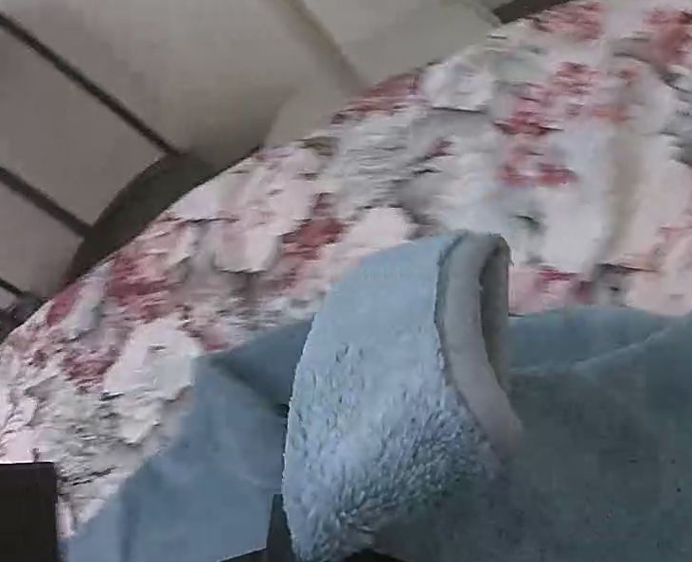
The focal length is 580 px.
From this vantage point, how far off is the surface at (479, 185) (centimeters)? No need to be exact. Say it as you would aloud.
Twenty-nine centimetres
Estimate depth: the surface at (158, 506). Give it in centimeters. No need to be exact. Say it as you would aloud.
Thirty-one centimetres
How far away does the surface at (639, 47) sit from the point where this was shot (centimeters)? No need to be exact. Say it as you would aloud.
Twenty-five centimetres
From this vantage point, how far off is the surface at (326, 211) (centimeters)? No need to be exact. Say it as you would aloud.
Thirty-seven centimetres
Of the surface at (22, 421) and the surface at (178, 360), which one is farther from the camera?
The surface at (22, 421)
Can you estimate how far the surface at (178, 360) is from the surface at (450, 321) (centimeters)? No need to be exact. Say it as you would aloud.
Thirty-two centimetres
